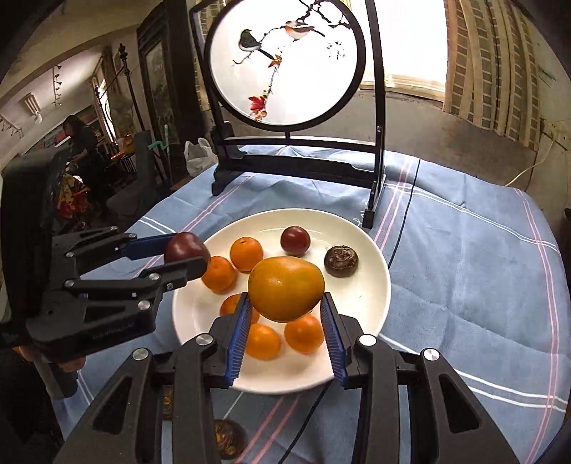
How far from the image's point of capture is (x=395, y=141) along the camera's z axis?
33.08 inches

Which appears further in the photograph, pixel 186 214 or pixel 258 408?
pixel 186 214

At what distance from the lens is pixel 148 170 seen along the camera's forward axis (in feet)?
5.28

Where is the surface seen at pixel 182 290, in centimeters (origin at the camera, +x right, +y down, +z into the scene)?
(-13.1, 5.9, 25.1)

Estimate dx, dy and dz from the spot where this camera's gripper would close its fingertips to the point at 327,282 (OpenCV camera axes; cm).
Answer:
(4.8, 1.0, 13.0)

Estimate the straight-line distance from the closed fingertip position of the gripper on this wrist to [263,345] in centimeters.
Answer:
8.3

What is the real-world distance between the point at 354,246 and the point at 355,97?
0.89 m

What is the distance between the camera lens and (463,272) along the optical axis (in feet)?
0.76

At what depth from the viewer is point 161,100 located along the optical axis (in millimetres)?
1198

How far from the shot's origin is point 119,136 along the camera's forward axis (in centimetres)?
219.4

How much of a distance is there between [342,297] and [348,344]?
0.17m

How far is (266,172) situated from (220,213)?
0.432ft

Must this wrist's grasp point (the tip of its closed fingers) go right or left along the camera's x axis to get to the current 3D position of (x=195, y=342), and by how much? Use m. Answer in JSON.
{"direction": "left", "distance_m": 0.036}

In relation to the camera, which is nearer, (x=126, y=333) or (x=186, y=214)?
(x=126, y=333)

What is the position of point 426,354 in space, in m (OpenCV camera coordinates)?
(0.052, 0.041, 0.062)

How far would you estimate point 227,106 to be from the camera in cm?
36.2

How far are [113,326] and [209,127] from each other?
1.71m

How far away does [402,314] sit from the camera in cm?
21.5

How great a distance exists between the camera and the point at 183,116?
3.936 feet

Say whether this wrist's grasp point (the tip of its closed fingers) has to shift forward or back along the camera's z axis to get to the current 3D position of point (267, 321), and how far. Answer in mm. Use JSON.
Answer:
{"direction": "forward", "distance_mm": 104}

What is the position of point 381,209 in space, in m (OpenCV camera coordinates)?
(0.163, -0.058, 0.351)

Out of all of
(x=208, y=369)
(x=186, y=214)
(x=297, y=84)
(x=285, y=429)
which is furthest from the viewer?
(x=186, y=214)

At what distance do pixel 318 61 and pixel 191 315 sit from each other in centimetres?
40.2

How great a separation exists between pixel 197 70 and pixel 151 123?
966mm

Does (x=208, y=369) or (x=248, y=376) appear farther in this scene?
(x=248, y=376)

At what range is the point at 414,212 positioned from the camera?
1.093 ft

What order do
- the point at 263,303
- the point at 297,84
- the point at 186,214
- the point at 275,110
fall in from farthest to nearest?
the point at 186,214 → the point at 275,110 → the point at 297,84 → the point at 263,303
